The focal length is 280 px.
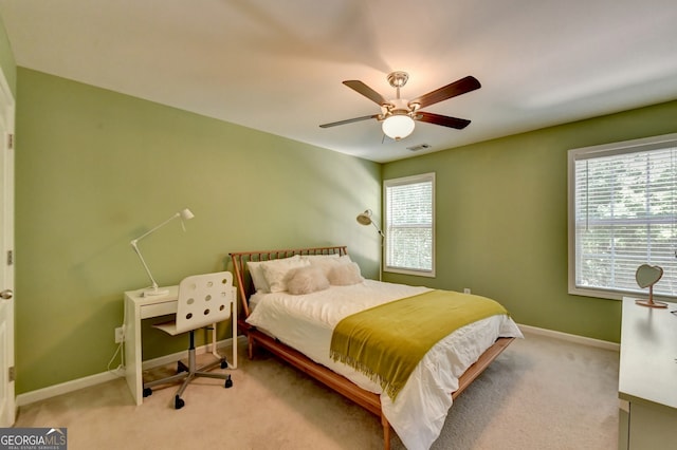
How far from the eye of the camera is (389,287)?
328 centimetres

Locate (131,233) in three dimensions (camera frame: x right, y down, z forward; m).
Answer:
(-1.98, 0.09, 2.70)

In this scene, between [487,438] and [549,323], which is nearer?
[487,438]

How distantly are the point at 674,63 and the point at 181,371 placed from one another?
192 inches

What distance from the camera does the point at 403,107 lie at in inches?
85.0

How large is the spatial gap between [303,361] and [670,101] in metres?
4.34

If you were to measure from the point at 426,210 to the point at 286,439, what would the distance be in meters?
3.78

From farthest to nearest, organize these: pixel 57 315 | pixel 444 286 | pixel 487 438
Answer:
pixel 444 286 → pixel 57 315 → pixel 487 438

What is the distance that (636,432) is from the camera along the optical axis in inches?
35.7

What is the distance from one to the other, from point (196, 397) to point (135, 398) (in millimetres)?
443

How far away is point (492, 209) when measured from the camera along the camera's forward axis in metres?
3.98

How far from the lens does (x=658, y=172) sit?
286 cm

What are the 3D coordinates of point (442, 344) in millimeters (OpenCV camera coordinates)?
(696, 802, 1878)

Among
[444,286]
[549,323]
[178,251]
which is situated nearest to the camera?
[178,251]

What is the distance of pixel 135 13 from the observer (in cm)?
167

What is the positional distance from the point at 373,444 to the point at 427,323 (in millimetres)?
840

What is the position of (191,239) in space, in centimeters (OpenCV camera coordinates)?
(-160, 16, 307)

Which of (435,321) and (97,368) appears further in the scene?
(97,368)

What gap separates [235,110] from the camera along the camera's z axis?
304 centimetres

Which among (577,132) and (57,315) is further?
(577,132)

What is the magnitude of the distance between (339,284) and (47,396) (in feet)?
8.79

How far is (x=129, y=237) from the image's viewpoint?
2.69m

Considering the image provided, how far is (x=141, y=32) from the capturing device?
184cm
